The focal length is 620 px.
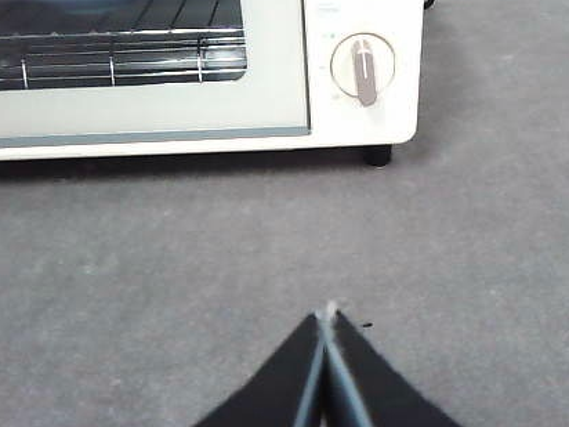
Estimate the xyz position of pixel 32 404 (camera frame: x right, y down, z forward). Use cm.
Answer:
(-10.2, 7.7, 26.3)

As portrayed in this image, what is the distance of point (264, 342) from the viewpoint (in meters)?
0.284

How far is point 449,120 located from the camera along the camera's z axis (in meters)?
0.456

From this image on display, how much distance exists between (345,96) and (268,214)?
82 millimetres

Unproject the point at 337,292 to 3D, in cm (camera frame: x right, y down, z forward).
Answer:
(2.6, 3.9, 30.8)

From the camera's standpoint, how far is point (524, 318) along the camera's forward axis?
0.286 meters

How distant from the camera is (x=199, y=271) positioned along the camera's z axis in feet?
1.073

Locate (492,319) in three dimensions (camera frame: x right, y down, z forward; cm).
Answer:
(9.7, 5.0, 28.7)

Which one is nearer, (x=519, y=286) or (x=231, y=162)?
(x=519, y=286)

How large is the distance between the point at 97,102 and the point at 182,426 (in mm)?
199

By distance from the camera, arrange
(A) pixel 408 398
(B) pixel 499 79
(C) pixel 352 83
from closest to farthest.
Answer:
1. (A) pixel 408 398
2. (C) pixel 352 83
3. (B) pixel 499 79

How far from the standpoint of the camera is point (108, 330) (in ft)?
0.971

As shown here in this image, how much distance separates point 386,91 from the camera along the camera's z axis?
355 millimetres

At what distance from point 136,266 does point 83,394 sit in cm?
8.3

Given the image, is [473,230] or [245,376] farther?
[473,230]

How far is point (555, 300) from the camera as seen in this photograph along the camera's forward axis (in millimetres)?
295

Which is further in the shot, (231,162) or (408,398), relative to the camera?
(231,162)

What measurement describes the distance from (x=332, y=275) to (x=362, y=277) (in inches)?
0.62

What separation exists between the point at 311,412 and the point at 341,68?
0.883 ft

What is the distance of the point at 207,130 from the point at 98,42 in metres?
0.076

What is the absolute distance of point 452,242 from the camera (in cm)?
33.6

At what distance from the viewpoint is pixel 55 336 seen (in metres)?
0.294

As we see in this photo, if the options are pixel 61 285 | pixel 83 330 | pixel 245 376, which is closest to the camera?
pixel 245 376
